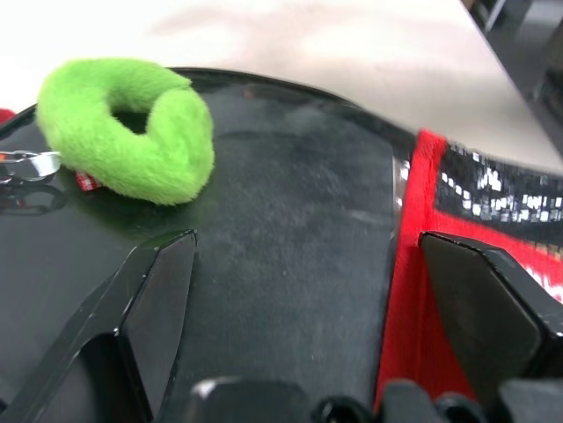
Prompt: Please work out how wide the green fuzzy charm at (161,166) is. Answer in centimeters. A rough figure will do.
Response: I'd put it at 7 cm.

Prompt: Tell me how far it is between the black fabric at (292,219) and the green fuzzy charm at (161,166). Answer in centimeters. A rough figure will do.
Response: Roughly 5 cm in a straight line.

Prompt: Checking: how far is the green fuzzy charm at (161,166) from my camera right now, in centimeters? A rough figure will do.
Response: Around 11 cm.

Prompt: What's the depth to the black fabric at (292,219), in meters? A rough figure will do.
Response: Depth: 0.12 m.

